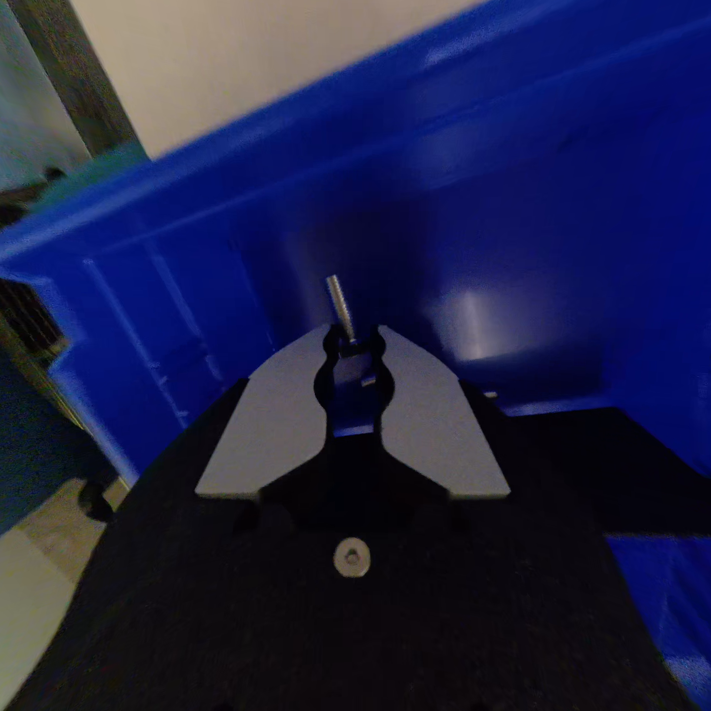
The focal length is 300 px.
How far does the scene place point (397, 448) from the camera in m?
0.073

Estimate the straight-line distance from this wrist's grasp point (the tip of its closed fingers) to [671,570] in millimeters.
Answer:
201

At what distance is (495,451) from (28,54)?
144.8 cm

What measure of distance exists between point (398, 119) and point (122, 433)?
12.8 centimetres

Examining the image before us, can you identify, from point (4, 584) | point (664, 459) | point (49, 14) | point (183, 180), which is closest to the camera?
point (183, 180)

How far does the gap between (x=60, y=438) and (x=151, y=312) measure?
66.5 centimetres

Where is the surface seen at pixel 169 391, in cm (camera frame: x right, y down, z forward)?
(-7.6, 1.5, 12.2)

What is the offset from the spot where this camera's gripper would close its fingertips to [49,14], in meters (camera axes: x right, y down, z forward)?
(-0.839, -0.925, 0.674)

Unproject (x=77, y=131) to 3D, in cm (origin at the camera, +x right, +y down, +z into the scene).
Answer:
(-80.2, -64.7, 86.0)

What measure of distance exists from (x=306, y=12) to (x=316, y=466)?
176mm

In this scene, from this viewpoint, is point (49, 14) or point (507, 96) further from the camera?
point (49, 14)

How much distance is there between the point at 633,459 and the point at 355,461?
0.125 metres

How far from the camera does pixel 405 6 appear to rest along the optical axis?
0.384 feet

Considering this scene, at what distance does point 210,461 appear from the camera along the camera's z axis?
70mm

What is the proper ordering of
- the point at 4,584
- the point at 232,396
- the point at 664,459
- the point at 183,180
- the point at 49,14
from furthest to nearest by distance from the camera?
the point at 49,14, the point at 4,584, the point at 664,459, the point at 232,396, the point at 183,180

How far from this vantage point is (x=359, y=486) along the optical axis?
0.483 ft

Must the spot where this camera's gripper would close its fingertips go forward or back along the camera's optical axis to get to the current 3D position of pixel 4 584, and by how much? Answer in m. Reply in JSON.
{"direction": "forward", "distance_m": 0.424}

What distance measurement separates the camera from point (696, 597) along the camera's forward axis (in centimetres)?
14.0

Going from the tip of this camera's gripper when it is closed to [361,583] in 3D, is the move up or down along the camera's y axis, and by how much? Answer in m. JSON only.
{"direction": "down", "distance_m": 0.046}

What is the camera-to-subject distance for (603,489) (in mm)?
116

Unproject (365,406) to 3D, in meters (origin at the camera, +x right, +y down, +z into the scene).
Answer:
(0.006, 0.033, 0.193)

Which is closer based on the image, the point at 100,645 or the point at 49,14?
the point at 100,645

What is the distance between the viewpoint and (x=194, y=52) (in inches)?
5.31

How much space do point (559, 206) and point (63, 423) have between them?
0.825 metres

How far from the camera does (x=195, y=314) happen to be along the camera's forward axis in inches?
5.40

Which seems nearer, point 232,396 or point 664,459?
point 232,396

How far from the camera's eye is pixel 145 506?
0.061m
